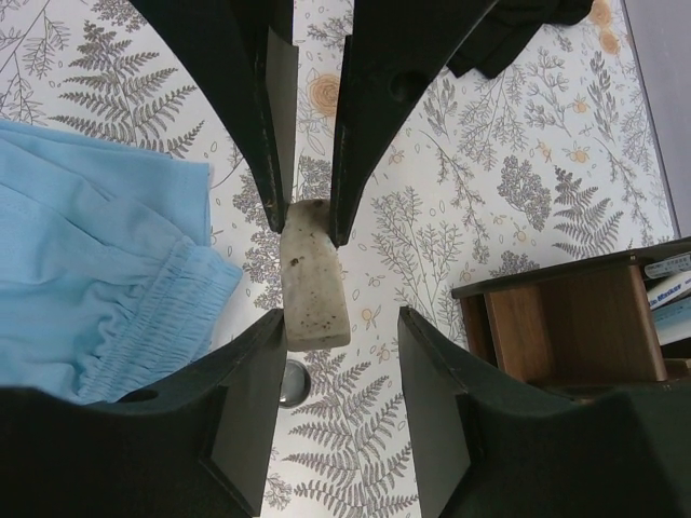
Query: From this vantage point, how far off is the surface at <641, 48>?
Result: 0.496 m
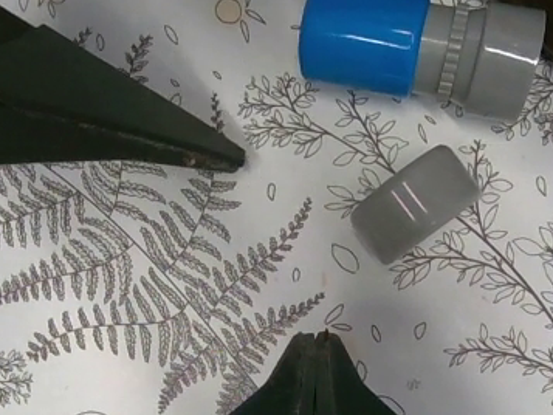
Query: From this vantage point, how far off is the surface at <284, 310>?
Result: 0.180 m
